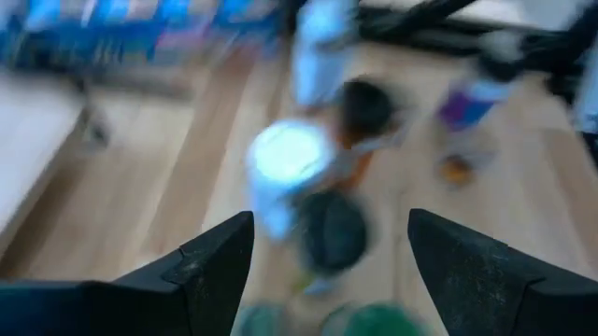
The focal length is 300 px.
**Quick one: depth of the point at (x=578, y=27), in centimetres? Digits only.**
37.1

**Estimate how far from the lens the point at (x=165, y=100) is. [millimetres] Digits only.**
333

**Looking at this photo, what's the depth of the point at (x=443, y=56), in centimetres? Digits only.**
42.0

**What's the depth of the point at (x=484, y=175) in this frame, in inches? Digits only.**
12.5

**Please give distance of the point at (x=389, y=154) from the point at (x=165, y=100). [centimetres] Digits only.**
25.1

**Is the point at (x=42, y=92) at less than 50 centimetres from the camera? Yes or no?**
Yes.

